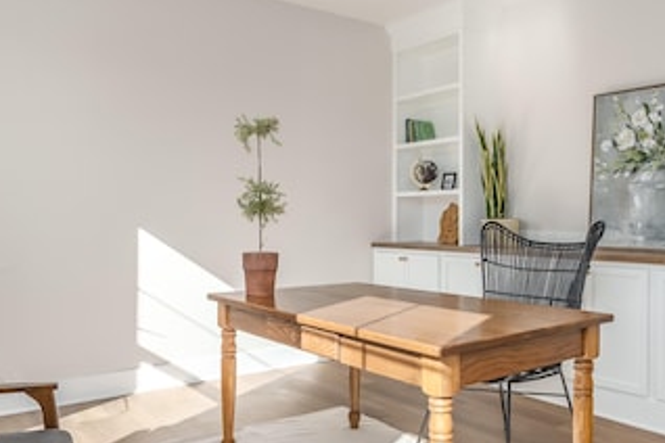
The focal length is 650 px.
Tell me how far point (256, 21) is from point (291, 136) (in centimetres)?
83

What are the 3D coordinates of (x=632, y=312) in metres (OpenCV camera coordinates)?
(1.57, 0.48, 3.28)

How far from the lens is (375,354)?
2.00m

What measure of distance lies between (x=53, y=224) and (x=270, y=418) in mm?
1672

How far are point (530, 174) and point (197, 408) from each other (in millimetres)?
2617

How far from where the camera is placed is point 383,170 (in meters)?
5.21

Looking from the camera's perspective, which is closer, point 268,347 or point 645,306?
point 645,306

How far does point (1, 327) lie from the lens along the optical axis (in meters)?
3.70

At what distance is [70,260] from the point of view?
3913mm

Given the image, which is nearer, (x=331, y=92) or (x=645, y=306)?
(x=645, y=306)

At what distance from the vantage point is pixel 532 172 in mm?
4390

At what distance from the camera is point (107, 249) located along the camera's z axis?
4030mm

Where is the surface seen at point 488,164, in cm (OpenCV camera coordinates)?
(109, -40, 445)

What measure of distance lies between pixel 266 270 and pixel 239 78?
207 cm

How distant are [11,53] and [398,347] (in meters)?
3.02

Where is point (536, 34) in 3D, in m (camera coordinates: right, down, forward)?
(1.41, -1.28, 4.37)

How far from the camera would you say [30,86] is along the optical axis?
3.82m

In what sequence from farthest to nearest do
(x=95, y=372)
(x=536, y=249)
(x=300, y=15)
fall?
(x=300, y=15) > (x=95, y=372) > (x=536, y=249)

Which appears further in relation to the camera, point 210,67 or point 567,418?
point 210,67

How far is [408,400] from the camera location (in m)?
3.81

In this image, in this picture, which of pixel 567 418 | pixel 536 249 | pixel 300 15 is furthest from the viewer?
pixel 300 15

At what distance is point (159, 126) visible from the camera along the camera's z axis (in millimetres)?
4219

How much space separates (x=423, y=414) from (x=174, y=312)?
1.74 metres
